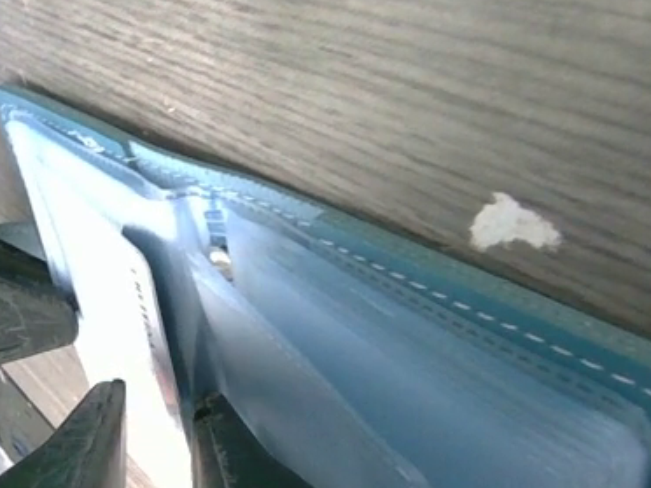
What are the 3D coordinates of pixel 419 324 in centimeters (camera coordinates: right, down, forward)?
(1.1, 1.0, 9.3)

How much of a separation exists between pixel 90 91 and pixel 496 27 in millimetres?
85

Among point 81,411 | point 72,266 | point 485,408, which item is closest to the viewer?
point 485,408

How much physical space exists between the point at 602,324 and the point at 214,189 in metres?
0.059

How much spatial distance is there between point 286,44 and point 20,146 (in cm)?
8.9

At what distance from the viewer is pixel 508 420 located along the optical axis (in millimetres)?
88

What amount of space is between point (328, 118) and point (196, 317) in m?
0.050

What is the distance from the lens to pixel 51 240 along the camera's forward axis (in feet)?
0.543

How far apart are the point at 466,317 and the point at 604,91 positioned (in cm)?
3.0

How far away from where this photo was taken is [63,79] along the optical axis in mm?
142

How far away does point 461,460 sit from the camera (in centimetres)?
9.5

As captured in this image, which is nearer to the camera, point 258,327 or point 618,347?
point 618,347

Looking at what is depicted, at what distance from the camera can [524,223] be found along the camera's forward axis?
0.266ft

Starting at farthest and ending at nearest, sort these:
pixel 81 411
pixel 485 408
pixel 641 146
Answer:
1. pixel 81 411
2. pixel 485 408
3. pixel 641 146

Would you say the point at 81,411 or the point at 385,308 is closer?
the point at 385,308

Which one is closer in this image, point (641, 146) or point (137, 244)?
point (641, 146)

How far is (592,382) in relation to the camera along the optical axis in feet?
0.264

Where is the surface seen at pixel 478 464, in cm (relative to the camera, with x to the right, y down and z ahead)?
(1.8, 2.6, 9.3)

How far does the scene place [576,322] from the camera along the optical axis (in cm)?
8.0

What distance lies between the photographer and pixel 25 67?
153mm

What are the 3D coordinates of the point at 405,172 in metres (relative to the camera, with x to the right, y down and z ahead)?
(0.008, -0.008, 0.090)

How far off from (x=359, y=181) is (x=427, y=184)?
1.1 centimetres

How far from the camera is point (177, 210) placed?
4.73 inches
